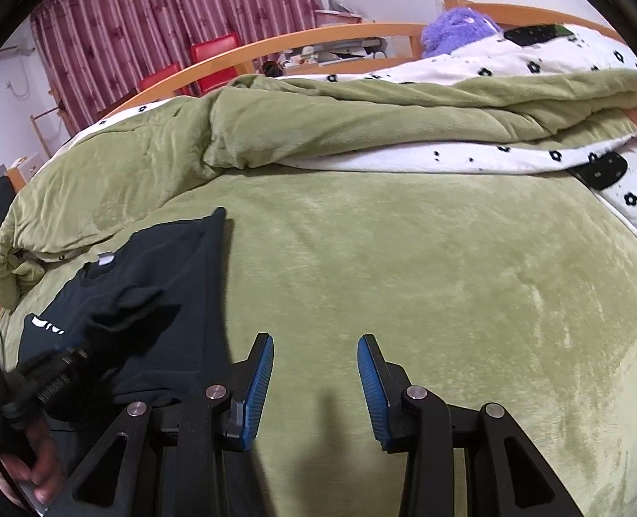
Which is the closer of the two, pixel column 200, row 249 or pixel column 336, row 335?
Answer:
Pixel column 336, row 335, it seems.
Could you tell me how far apart pixel column 244, row 167 and the green bed at column 441, row 282 really are? Measure in mm.
Answer:
Roughly 403 mm.
